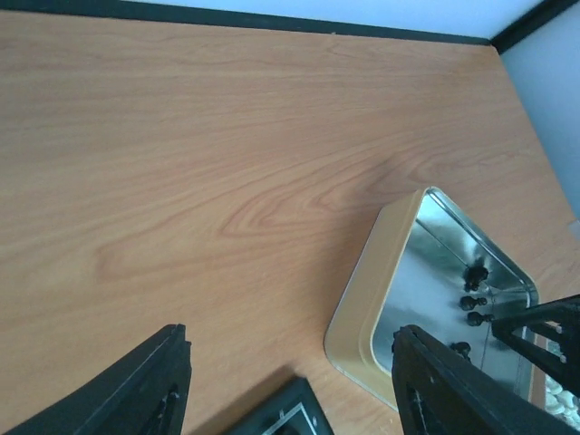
From the camera's viewpoint, the closer of the tin at (362, 317) and the point at (275, 123) is the tin at (362, 317).
Along the camera's viewing axis, the point at (23, 234) is 220 mm out.
The picture puts the point at (100, 253) at a depth of 238 mm.
The vector from the point at (144, 421) to the tin at (362, 317) has a length of 216 mm.
Between the point at (71, 173) and the point at (485, 204), the greater distance from the camera belongs to the point at (485, 204).
In this image, the depth of the point at (144, 421) is roughly 76 mm.
The depth of the point at (367, 184) is 376 mm.
